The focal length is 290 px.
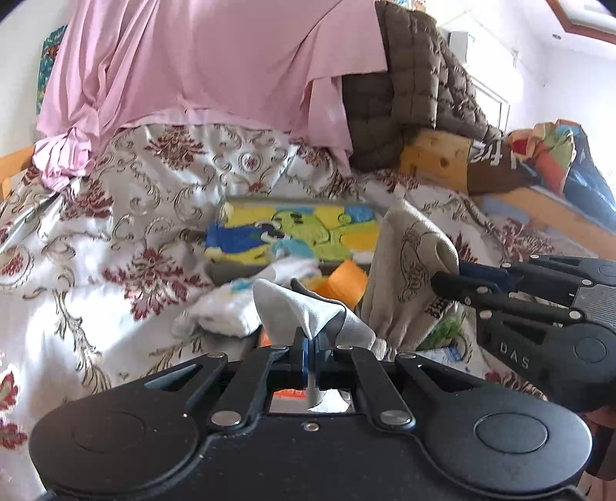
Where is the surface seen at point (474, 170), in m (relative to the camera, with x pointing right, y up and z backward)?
(0.401, 0.233, -0.599)

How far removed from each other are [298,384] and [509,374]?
327 millimetres

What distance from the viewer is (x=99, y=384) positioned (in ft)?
0.627

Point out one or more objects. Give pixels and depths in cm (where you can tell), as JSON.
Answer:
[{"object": "pink sheet", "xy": [215, 58], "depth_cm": 79.1}, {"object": "bed", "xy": [127, 231], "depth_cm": 44.7}, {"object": "white sock", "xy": [223, 311], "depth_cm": 26.2}, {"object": "grey cloth", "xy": [304, 308], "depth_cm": 13.9}, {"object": "yellow-blue mat", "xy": [292, 231]}, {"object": "beige cloth", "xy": [407, 262]}]

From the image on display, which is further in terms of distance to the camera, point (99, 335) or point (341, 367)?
point (99, 335)

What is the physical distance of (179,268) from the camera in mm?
395

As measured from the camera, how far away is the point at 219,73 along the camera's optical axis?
2.701ft

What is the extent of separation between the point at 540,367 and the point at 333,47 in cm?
100.0

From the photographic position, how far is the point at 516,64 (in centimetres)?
139.3

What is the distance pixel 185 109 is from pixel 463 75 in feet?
3.176

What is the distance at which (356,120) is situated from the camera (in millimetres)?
825

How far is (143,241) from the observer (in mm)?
410

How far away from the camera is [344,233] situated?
571 millimetres

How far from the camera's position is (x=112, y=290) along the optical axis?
25.2 cm

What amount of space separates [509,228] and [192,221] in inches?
24.37

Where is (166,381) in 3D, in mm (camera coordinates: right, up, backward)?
(-44, -35, -74)

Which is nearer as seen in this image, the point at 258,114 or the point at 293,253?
the point at 293,253

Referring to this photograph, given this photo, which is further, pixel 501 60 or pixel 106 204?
pixel 501 60
